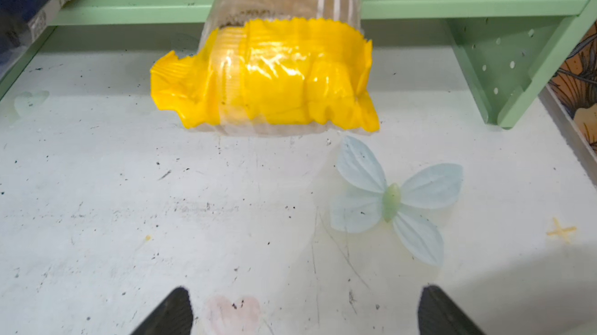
fingertips to the spot seen at (231, 317), forward component along the gripper's axis only? Answer: 6.4cm
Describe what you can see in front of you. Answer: I see a worn, pale surface with scuffs, specks and a faded flower- or butterfly-like decoration on it. A clear package with a yellow end sits at the top near a light green frame. The dark tips of my gripper show at the bottom edge.
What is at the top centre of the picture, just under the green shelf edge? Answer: It is a clear plastic package with a crinkled yellow end.
Check: the spot seen at (392, 200) lies to the left of the end effector? Answer: nope
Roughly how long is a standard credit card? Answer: About 8.6 centimetres
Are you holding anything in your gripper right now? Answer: No, nothing
